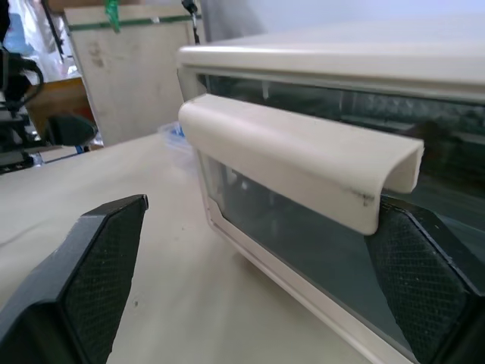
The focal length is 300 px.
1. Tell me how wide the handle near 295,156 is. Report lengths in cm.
about 3.5 cm
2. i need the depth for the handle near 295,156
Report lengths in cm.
about 10.1 cm
